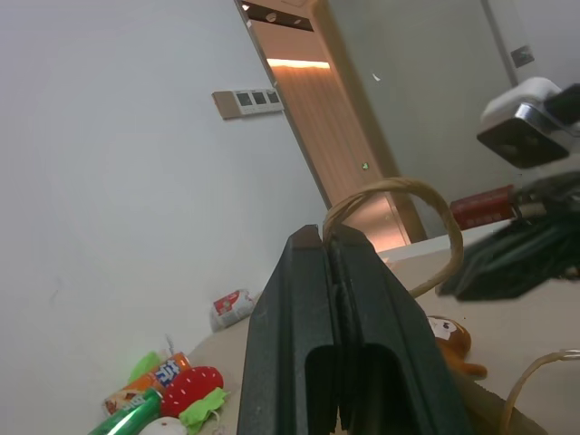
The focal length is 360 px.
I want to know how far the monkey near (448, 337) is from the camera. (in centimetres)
Estimated at 37.5 centimeters.
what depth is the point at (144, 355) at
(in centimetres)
About 70.1 centimeters from the camera.
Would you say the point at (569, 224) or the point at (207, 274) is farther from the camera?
The point at (207, 274) is deeper.
